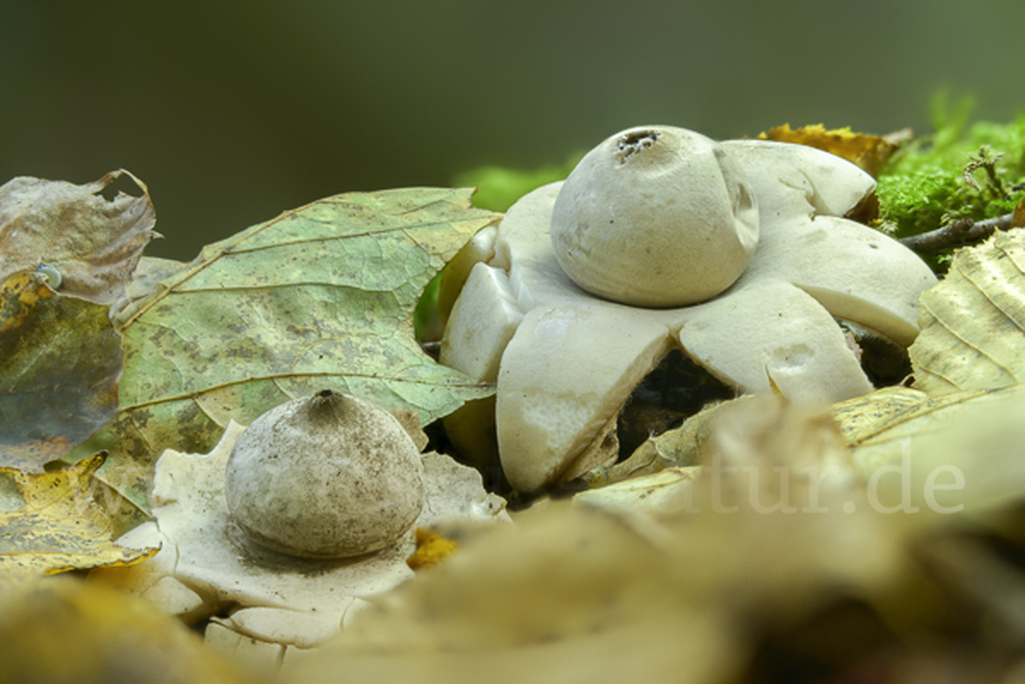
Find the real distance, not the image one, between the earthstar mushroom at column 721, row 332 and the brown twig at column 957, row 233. 0.041 m
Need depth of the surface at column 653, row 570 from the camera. 0.049 m
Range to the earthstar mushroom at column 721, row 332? 0.121 m
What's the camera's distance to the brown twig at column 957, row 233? 0.139 m
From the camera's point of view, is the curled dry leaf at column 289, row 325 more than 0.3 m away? no
